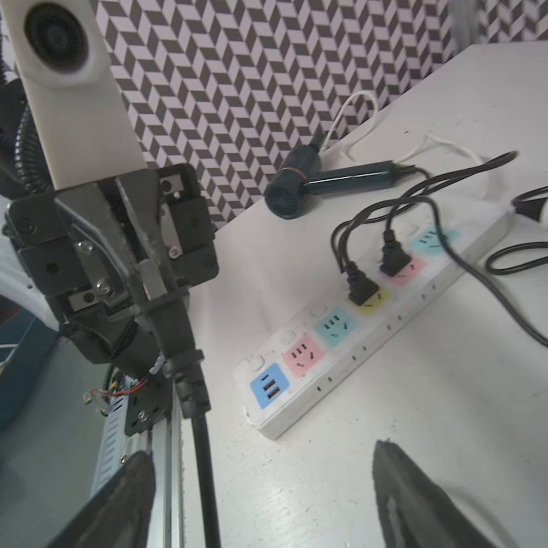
Query: If a sensor reports each object's distance from the lens in meters, which reading would be higher, the power strip @ column 353, row 340 or the black plug @ column 179, row 331?
a) the power strip
b) the black plug
Result: a)
Query: If the power strip @ column 353, row 340 were knocked directly away from the black plug @ column 179, row 331, would it slide toward the left or right edge of the picture?
a) right
b) left
Result: a)
Query: Ignoring the half of the frame that the black plug @ column 179, row 331 is in, which half remains to look at, right or left?
a) left
b) right
Result: b)
Query: With +z pointing forward from the camera, does the power strip @ column 353, row 340 have the lesser z coordinate compared with the black plug @ column 179, row 331?
a) no
b) yes
Result: a)
